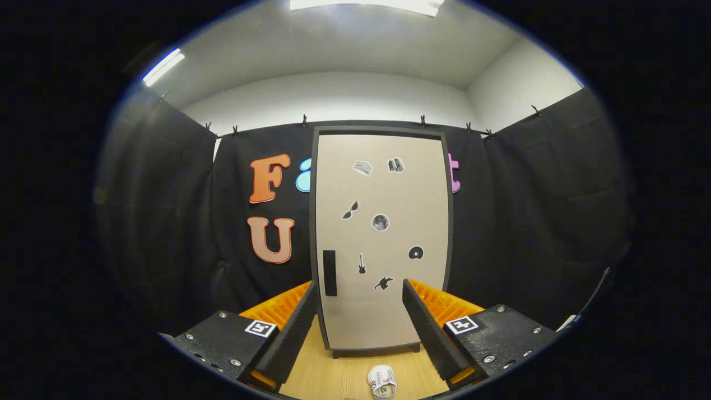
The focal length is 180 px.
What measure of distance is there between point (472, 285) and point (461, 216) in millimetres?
584

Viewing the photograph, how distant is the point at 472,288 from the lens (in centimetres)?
95.7

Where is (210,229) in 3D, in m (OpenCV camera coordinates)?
(-0.903, 0.196, 0.862)

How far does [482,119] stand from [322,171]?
2.072 metres

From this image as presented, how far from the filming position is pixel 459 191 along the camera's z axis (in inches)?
42.54

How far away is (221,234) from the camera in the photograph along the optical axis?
88.4 centimetres

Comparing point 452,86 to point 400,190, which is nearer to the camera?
point 400,190

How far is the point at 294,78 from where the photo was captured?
5.144 ft

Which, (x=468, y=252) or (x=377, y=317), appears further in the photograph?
(x=468, y=252)

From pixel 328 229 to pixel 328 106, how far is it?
155.4 cm

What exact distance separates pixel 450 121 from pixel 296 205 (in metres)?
1.724

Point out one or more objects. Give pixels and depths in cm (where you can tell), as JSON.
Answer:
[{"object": "small white shoe", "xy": [382, 382]}, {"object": "black cloth wall", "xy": [535, 222]}, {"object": "shoe cabinet", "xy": [382, 244], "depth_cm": 43.1}, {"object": "wooden floor", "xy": [334, 373]}, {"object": "dark handle", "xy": [329, 273], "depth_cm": 41.4}]

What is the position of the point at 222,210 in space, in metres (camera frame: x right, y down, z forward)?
(-0.821, 0.063, 0.911)

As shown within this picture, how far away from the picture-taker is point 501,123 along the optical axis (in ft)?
4.005

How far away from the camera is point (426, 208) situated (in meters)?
0.444

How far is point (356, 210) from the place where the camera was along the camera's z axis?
43.9 centimetres

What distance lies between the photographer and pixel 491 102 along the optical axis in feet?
4.150

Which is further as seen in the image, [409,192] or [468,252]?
[468,252]
